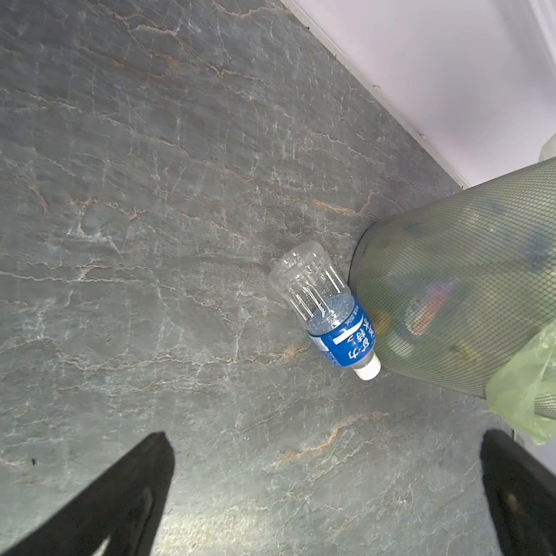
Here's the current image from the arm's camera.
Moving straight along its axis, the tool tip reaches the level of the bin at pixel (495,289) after 16.1 centimeters.
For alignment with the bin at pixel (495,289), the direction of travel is right.
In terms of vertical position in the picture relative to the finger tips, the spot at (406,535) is further down.
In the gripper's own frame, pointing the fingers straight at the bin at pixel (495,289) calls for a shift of 14.4 centimeters to the right and 3.8 centimeters down.
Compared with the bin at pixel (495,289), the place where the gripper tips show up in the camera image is lower.
